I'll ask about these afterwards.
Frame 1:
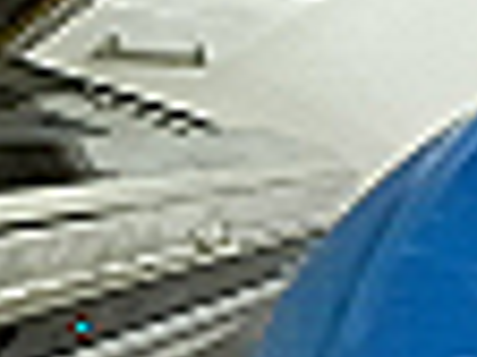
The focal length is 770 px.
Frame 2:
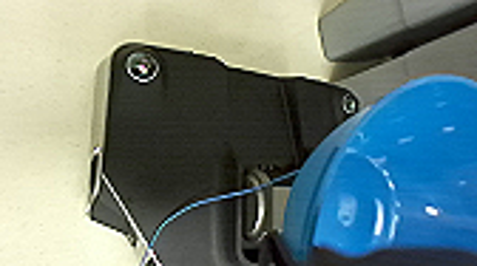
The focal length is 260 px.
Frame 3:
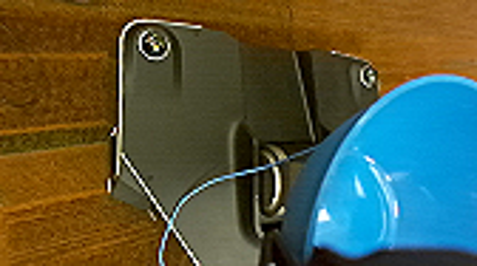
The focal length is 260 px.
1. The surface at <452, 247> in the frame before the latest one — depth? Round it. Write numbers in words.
seventeen centimetres
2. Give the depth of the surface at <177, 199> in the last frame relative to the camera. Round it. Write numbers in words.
forty-two centimetres
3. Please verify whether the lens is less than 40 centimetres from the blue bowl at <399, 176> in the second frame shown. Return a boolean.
true
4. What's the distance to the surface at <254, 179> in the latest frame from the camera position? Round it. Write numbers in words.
forty-three centimetres
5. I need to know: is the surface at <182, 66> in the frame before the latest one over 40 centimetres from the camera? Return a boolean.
true
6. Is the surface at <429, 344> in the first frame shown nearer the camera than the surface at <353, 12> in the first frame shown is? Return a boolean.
true
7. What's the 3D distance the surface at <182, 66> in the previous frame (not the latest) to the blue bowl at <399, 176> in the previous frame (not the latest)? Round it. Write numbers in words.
forty-two centimetres
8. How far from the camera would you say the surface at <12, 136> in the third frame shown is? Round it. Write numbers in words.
sixty-two centimetres
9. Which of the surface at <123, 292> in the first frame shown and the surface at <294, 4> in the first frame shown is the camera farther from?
the surface at <294, 4> in the first frame shown
